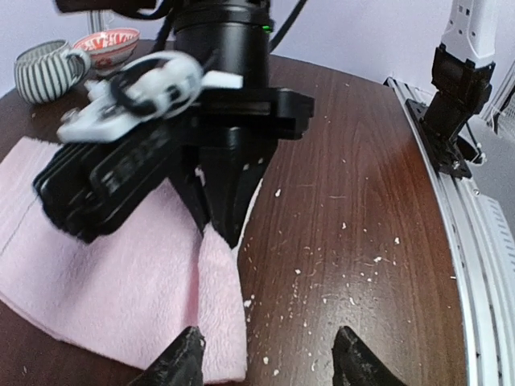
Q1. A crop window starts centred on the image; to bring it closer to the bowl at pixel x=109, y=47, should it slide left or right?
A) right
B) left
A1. B

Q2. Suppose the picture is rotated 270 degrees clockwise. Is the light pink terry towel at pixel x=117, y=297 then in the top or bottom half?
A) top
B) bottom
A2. B

